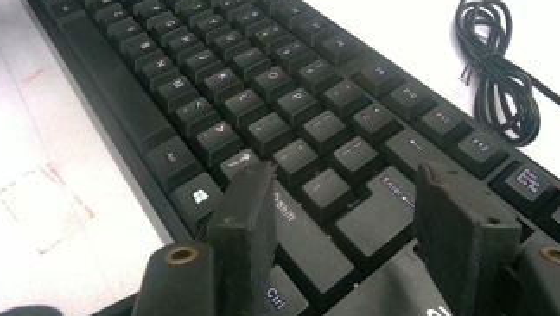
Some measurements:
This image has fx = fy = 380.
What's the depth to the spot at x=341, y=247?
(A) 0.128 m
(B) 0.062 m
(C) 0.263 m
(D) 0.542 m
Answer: A
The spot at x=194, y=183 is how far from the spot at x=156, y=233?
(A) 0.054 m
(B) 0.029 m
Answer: B
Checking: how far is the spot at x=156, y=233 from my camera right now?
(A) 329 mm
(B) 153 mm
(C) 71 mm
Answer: B
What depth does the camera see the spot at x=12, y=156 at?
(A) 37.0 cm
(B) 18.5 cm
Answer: B
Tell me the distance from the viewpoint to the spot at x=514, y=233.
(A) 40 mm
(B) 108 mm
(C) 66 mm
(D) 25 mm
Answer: C
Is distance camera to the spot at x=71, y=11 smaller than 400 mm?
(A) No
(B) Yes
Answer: B
